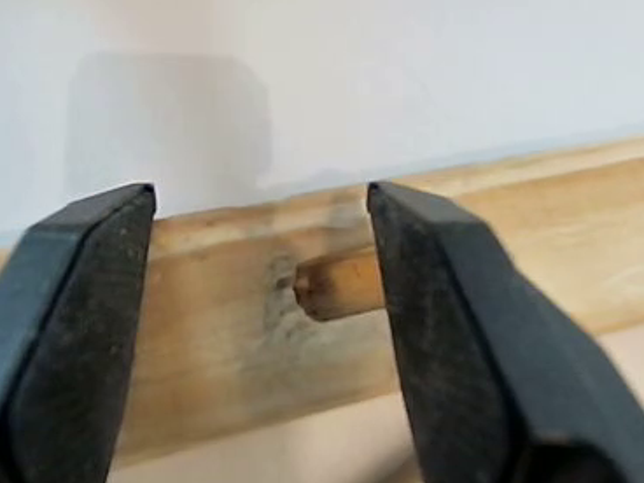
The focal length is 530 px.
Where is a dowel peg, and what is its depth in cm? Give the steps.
Pixel: (335, 284)
Opposite edges: (330, 253), (345, 317)
Apparent size = sqrt((345 - 330)**2 + (317 - 253)**2) = 66 px
Actual size ~ 1.3 cm
Depth = focal length * actual size / apparent size = 530 * 1.3 / 66 = 10.4 cm
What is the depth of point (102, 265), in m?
0.08
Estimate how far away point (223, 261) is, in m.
0.11
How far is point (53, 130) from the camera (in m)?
0.12
